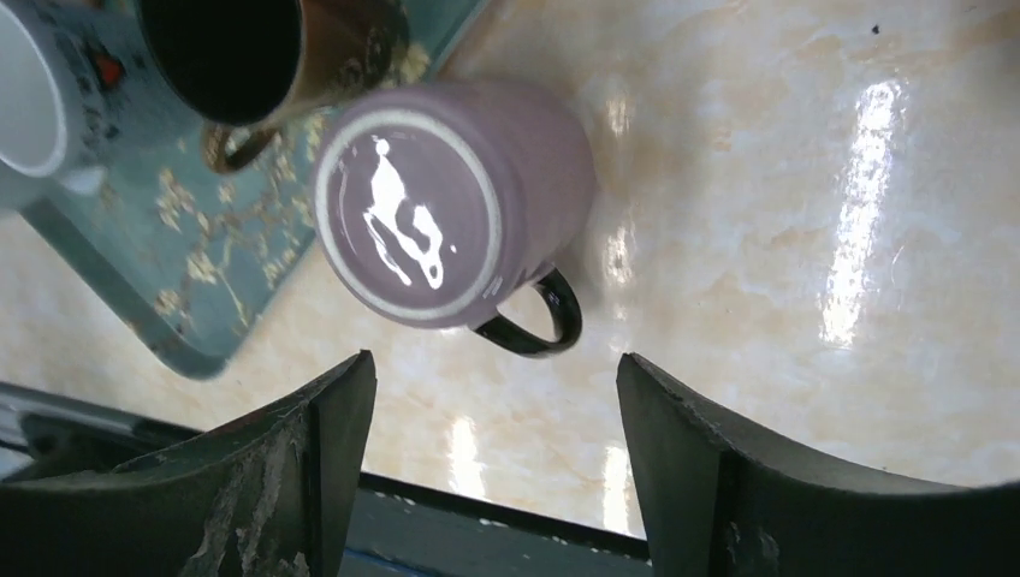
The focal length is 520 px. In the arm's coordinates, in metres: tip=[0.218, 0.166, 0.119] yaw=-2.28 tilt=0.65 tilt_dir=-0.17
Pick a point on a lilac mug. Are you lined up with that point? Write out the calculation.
Lilac mug: at (455, 185)
Spot straight below the gripper: (585, 268)
Offset right in the picture ≈ -0.018 m
Offset up in the picture ≈ 0.047 m
Picture right, in the arm's axes = (cos(yaw), sin(yaw)) = (cos(-2.28), sin(-2.28)) = (-0.651, -0.759)
Picture up, in the arm's axes = (-sin(yaw), cos(yaw)) = (0.759, -0.651)
Move = offset right * picture right + offset up * picture up = -0.018 * (-0.651, -0.759) + 0.047 * (0.759, -0.651) = (0.047, -0.017) m
Target = tip + move = (0.218, 0.166) + (0.047, -0.017) = (0.265, 0.149) m
Length of the move = sqrt(0.047^2 + (-0.017)^2) = 0.050 m
Lined up (within 0.02 m)? 0.050 >= 0.02, so no
